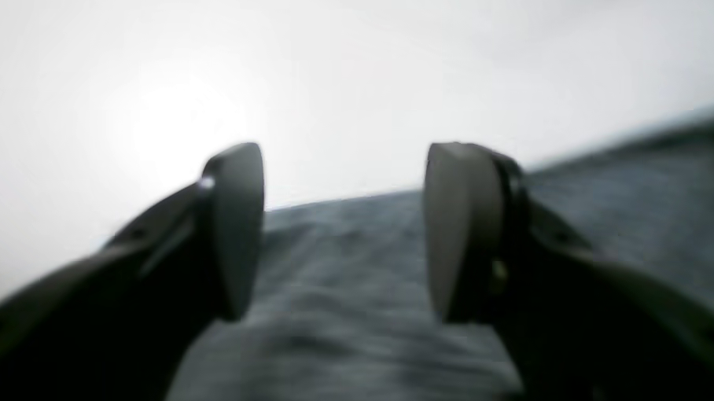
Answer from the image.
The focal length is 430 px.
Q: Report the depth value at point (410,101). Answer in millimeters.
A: 265 mm.
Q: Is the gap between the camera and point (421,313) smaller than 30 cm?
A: Yes.
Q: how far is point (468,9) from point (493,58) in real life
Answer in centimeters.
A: 4.4 cm.
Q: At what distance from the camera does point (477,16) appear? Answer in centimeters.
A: 30.1 cm.
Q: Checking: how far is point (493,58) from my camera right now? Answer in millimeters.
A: 290 mm.
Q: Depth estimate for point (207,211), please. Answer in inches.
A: 3.3 in.
